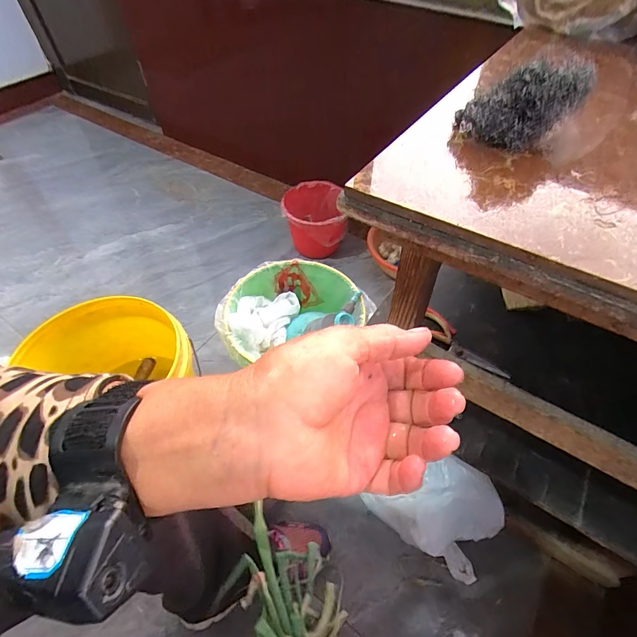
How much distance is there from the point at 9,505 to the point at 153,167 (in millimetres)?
1474

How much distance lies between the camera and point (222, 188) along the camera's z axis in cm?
131.6

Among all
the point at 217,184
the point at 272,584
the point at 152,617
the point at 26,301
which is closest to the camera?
the point at 272,584

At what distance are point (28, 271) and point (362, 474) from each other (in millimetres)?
1254

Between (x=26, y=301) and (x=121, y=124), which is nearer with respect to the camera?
(x=26, y=301)

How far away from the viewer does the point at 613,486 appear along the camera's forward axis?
0.425 m

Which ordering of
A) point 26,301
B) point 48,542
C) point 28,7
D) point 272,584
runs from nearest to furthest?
point 48,542, point 272,584, point 26,301, point 28,7

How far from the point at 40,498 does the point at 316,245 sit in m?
0.908

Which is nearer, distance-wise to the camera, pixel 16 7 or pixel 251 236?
pixel 251 236

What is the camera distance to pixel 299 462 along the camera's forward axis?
163mm

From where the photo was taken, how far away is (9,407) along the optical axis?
7.59 inches

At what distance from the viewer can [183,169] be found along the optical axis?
1.389 m

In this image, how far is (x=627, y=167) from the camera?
0.273 meters

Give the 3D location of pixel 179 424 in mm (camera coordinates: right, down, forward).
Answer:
(-64, 49, 169)

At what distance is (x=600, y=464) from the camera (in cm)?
34.5

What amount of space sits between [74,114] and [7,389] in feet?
6.533

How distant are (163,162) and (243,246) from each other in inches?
23.20

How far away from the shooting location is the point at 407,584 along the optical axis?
59.8 centimetres

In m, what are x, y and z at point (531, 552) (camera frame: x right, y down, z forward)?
(0.362, 0.397, 0.626)

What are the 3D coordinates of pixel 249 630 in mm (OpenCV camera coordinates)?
(-106, 479, 565)

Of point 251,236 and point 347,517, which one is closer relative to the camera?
point 347,517

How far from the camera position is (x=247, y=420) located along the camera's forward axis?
6.40 inches

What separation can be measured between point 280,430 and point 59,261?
1219 mm
